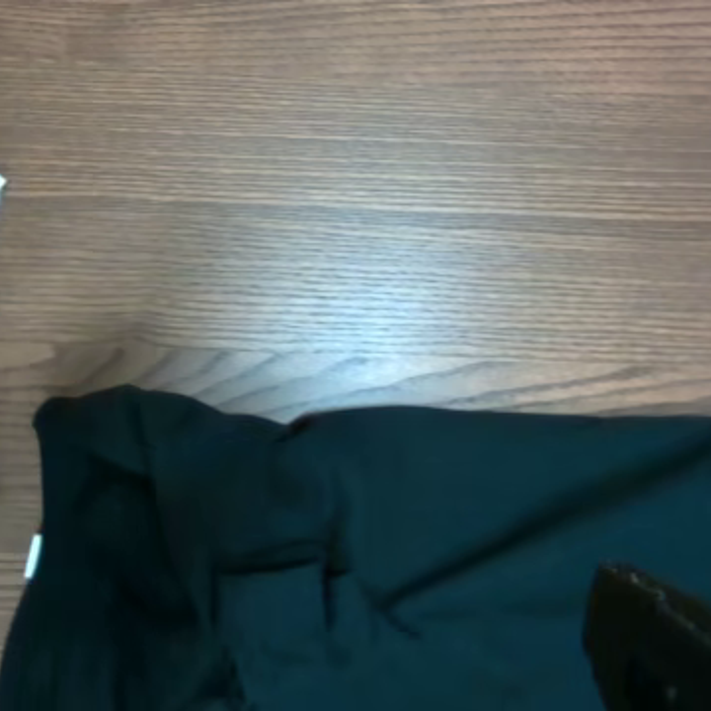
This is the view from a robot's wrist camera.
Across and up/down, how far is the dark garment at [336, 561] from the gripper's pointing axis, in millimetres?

Right by 31 millimetres and down by 201 millimetres.

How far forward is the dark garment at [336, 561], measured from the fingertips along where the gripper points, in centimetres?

21.4 centimetres.

